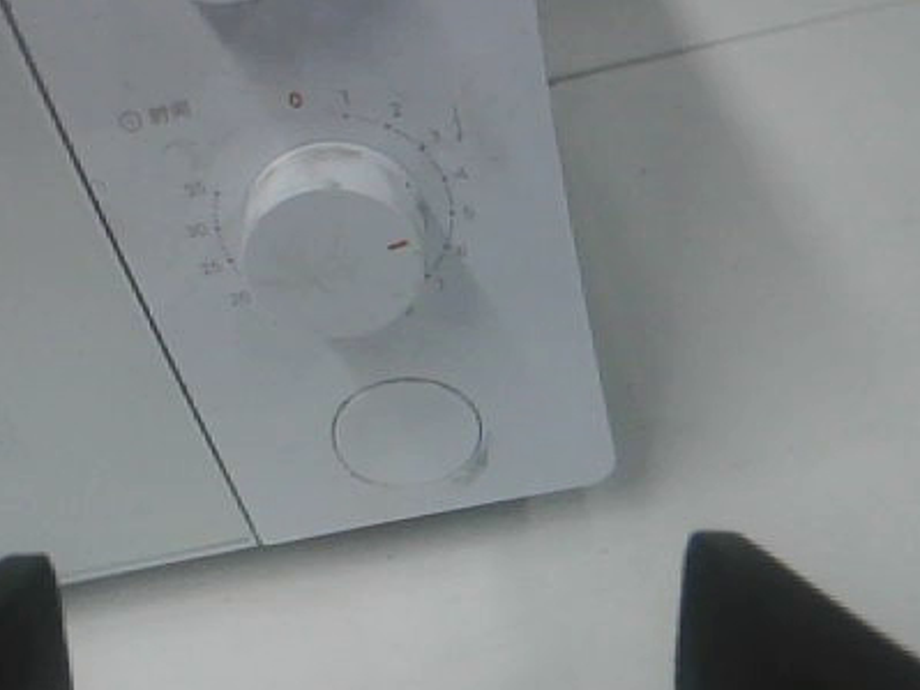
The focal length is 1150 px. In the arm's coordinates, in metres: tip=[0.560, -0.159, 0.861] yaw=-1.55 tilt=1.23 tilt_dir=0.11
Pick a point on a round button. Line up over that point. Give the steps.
Round button: pixel (409, 430)
Going straight down, the gripper lands: below the image
Gap right in the image ≈ -0.005 m
Gap up in the image ≈ 0.116 m
Image right, in the arm's axes = (cos(yaw), sin(yaw)) = (cos(-1.55), sin(-1.55)) = (0.021, -1.000)
Image up, in the arm's axes = (-sin(yaw), cos(yaw)) = (1.000, 0.021)
Move = gap right × image right + gap up × image up = -0.005 × (0.021, -1.000) + 0.116 × (1.000, 0.021) = (0.116, 0.007) m
Goal = tip + move = (0.560, -0.159) + (0.116, 0.007) = (0.676, -0.152) m
Distance to move = √(0.116² + 0.007²) = 0.116 m
Already lined up (within 0.02 m)? 0.116 ≥ 0.02, so no
